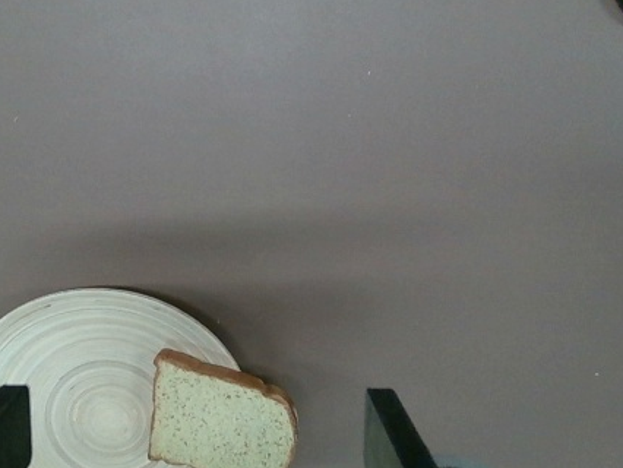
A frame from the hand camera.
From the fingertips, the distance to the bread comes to 39.7 centimetres.
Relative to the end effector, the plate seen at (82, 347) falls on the left.
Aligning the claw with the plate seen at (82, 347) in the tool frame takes 14.1 centimetres left and 13.2 centimetres down.
